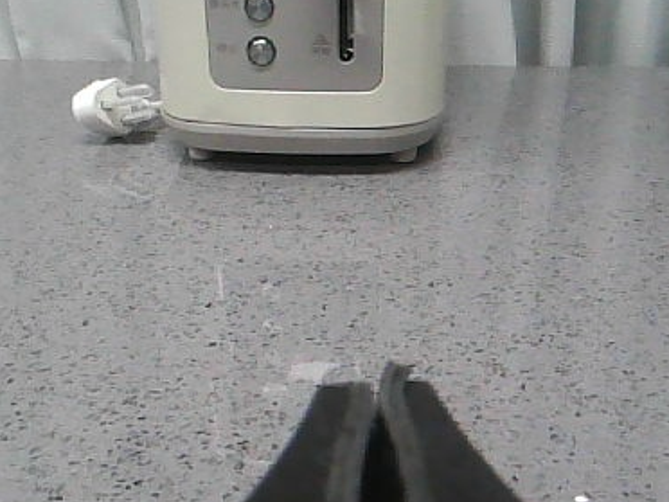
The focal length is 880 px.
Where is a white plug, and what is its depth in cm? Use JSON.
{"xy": [112, 107], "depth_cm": 48.1}
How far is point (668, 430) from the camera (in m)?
0.255
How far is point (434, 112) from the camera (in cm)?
45.1
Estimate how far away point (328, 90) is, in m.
0.426
